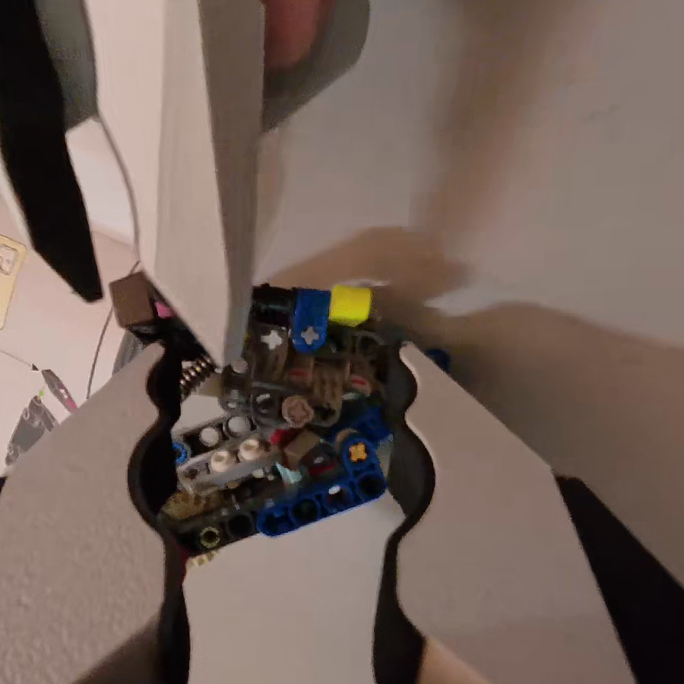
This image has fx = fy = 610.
**What is the distance between the camera and the point at x=349, y=17 in m? Roughly is fine.**
0.12 m.

**Which is closer to the camera if you compare the point at x=256, y=635 and the point at x=404, y=637?**
The point at x=404, y=637.

**From this vantage point, how far off is the point at x=17, y=513 in m? Roughly is fine.**
0.08 m.

**How far does the camera sit from the point at x=511, y=225 in m? Roughly is fine.**
0.18 m.

**From where this photo was taken, how far away is the point at x=32, y=71 in m? Roughly is fine.**
0.13 m.

**Measure how far the point at x=32, y=71 and the point at x=17, y=513 are from each other. (Unit: m) Roughly is fine.**
0.09 m.

**What's the camera's distance to the point at x=609, y=525 in m? Roughly is fine.**
0.09 m.

